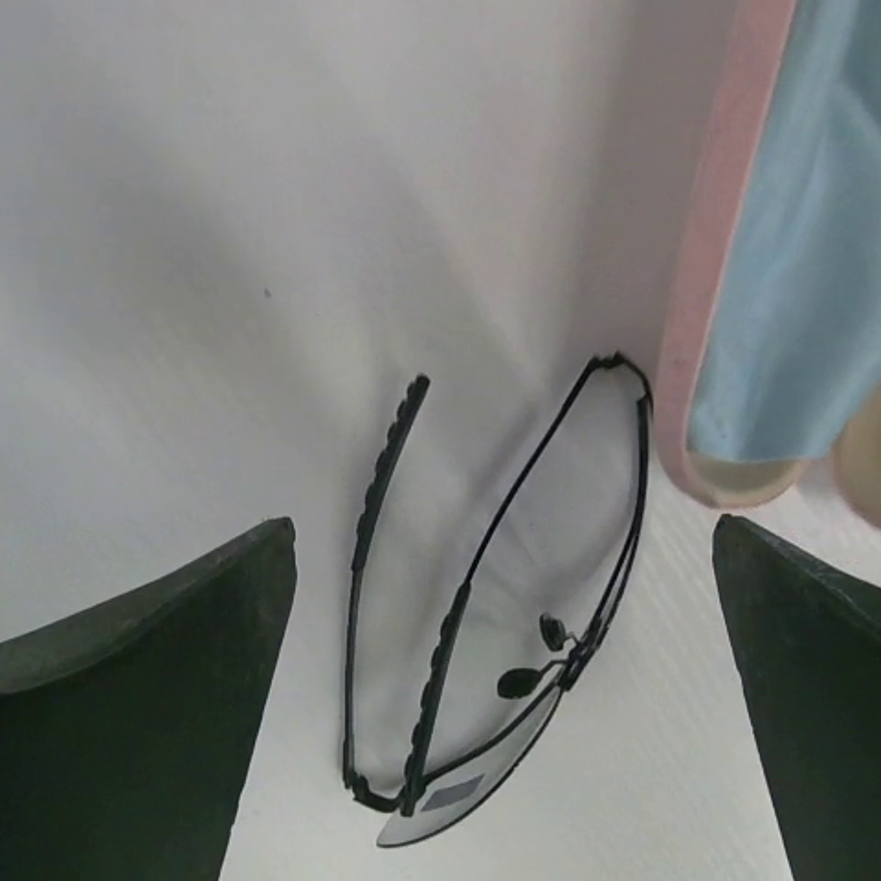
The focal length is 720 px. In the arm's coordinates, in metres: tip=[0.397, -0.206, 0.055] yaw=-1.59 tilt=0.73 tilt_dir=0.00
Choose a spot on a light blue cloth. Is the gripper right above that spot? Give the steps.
Light blue cloth: at (826, 294)
Spot straight below the gripper: (509, 490)
Gap right in the image ≈ 0.068 m
Gap up in the image ≈ 0.048 m
Image right, in the arm's axes = (cos(yaw), sin(yaw)) = (cos(-1.59), sin(-1.59)) = (-0.019, -1.000)
Image up, in the arm's axes = (-sin(yaw), cos(yaw)) = (1.000, -0.019)
Move = gap right * image right + gap up * image up = 0.068 * (-0.019, -1.000) + 0.048 * (1.000, -0.019) = (0.047, -0.069) m
New position = tip + move = (0.397, -0.206) + (0.047, -0.069) = (0.444, -0.275) m
Length of the move = sqrt(0.047^2 + (-0.069)^2) = 0.083 m
Lined up (within 0.02 m)? 0.083 >= 0.02, so no
